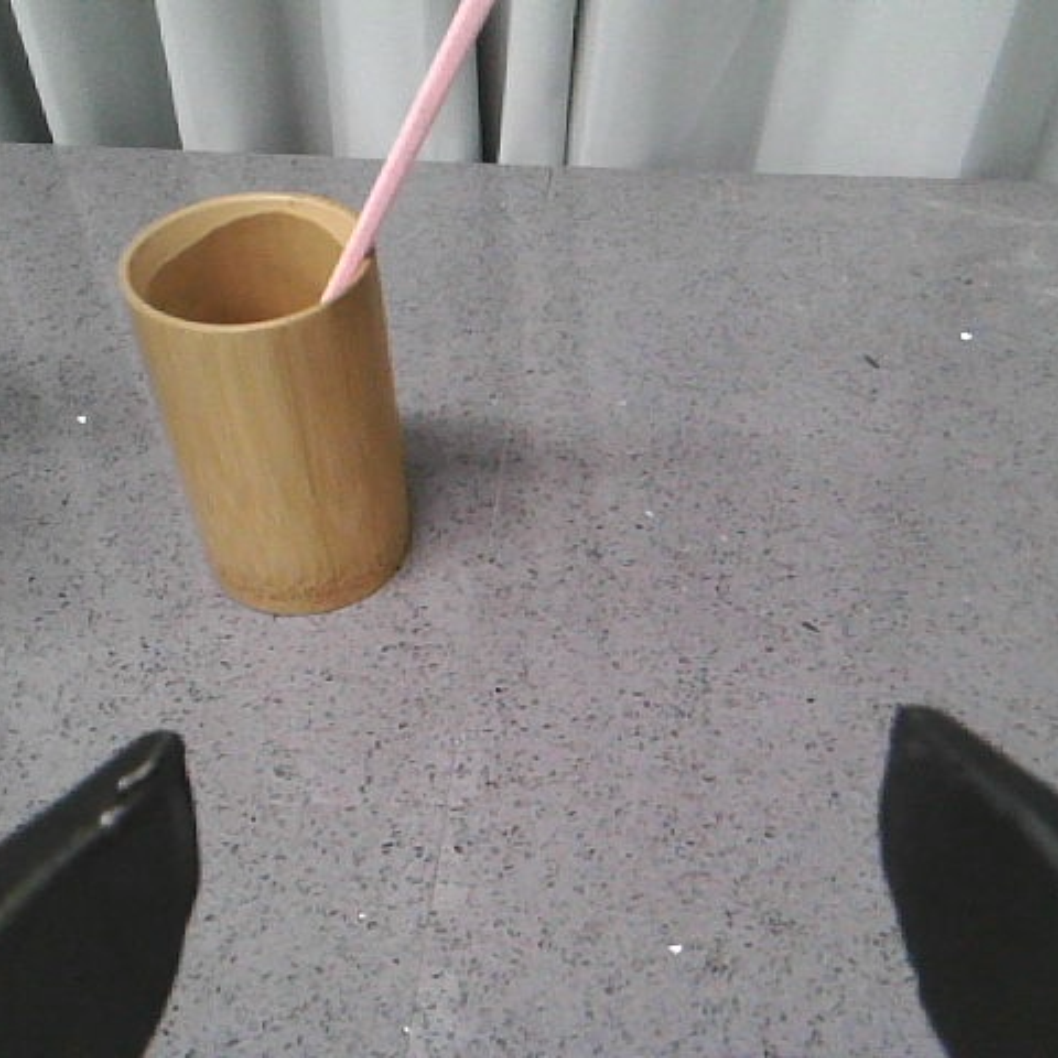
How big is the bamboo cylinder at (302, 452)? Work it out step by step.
Actual span ~ 14.5 cm
Opposite edges: (225, 197), (348, 602)
Span in the image = sqrt((348 - 225)**2 + (602 - 197)**2) = 423 px
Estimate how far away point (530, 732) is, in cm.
36.1
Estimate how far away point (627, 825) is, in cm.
33.7
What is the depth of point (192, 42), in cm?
63.1
